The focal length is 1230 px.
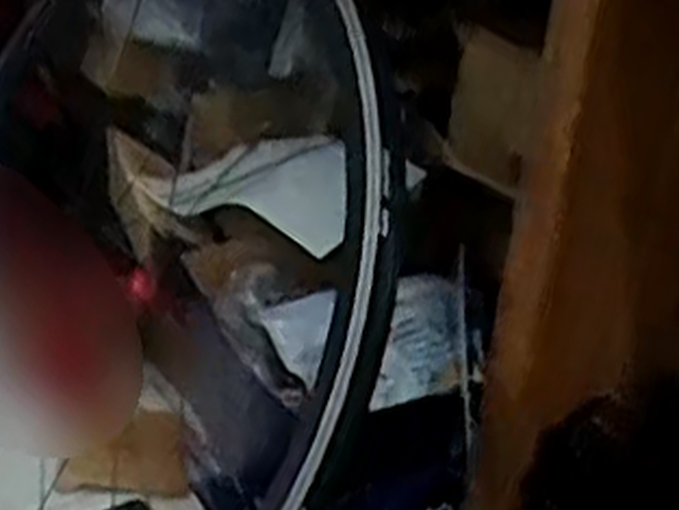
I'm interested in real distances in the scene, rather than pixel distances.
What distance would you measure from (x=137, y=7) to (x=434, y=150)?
286mm

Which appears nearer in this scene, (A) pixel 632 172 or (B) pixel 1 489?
(A) pixel 632 172

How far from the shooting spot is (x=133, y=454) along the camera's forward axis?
1.185m

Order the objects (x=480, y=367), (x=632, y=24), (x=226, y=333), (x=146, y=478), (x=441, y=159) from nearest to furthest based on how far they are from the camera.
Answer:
(x=632, y=24) < (x=480, y=367) < (x=226, y=333) < (x=441, y=159) < (x=146, y=478)

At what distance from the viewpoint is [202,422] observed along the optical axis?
1.001m

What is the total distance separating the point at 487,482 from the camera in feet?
2.777

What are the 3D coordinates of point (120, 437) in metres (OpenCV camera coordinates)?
(-0.212, 0.176, 1.193)

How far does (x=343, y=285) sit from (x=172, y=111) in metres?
0.382

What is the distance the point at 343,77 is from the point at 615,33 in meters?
0.183

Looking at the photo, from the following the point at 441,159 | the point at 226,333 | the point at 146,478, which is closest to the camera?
the point at 226,333

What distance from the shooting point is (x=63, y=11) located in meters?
1.150

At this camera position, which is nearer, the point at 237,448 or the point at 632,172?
the point at 632,172

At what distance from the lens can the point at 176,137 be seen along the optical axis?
114.1cm

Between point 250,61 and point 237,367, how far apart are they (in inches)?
11.02

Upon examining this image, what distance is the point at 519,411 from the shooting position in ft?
2.640

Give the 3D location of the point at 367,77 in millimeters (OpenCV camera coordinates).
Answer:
(18, -114, 793)

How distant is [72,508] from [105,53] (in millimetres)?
403

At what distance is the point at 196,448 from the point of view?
101.6 centimetres

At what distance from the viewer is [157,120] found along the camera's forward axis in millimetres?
1136

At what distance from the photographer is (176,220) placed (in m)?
0.988

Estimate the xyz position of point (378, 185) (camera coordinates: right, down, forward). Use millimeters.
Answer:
(24, -43, 764)

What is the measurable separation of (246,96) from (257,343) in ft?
0.980
